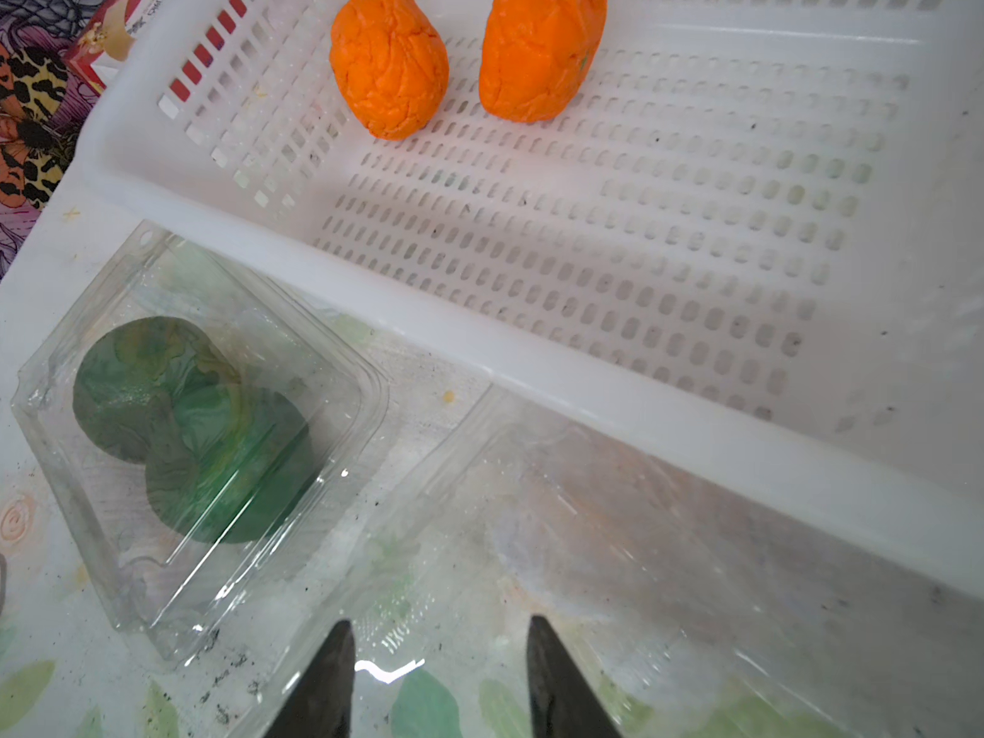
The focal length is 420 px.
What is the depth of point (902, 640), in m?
0.140
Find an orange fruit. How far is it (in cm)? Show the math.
Position in the image: (386, 45)
Edges: (333, 69), (448, 69)
Size in the image = 448 − 333 = 115 px
True size ≈ 6.5 cm
Distance = focal length × true size ÷ size in the image = 420 × 6.5 ÷ 115 = 23.7 cm
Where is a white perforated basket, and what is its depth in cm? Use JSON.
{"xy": [744, 261], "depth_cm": 18.8}
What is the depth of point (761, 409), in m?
0.170
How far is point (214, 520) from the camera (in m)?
0.173
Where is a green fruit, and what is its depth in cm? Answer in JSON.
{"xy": [222, 495], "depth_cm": 17.4}
